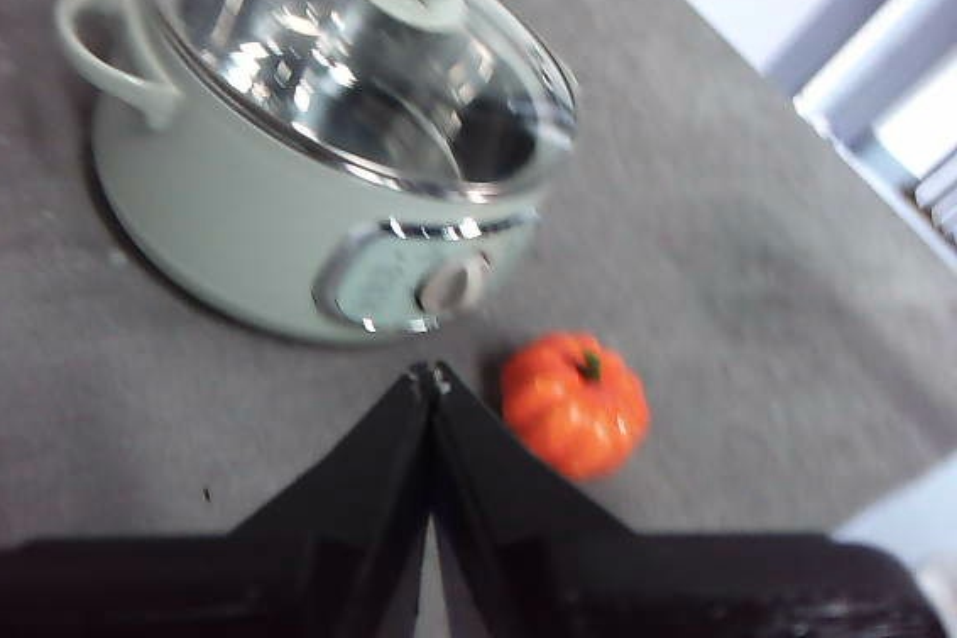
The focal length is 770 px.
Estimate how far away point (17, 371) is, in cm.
34.3
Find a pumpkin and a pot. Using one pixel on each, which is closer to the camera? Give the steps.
Pumpkin: at (575, 405), depth ≈ 40.8 cm
Pot: at (305, 148), depth ≈ 31.5 cm
Comparison: 31.5 < 40.8
Answer: pot
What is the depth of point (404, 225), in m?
0.339
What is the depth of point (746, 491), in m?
0.492
